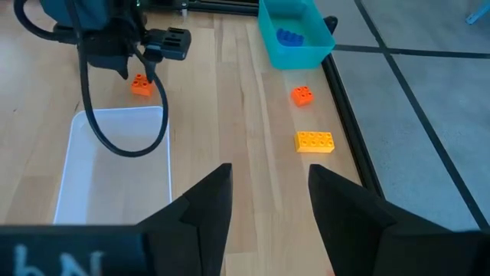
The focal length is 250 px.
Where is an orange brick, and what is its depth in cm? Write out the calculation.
Pixel: (311, 142)
Edge pixels: (295, 141), (333, 141)
Size in pixels = 333 - 295 = 38 px
Actual size: about 7.0 cm
Depth = focal length * actual size / size in pixels = 250 * 7.0 / 38 = 46.1 cm
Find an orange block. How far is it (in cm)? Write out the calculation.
Pixel: (302, 95)
Edge pixels: (292, 99), (310, 92)
Size in pixels = sqrt((310 - 292)^2 + (99 - 92)^2) = 19 px
Actual size: about 3.8 cm
Depth = focal length * actual size / size in pixels = 250 * 3.8 / 19 = 50.0 cm
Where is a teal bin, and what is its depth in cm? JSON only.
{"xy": [293, 15], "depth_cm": 62.5}
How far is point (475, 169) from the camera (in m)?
1.51
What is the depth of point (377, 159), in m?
1.43
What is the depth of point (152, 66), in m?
0.39
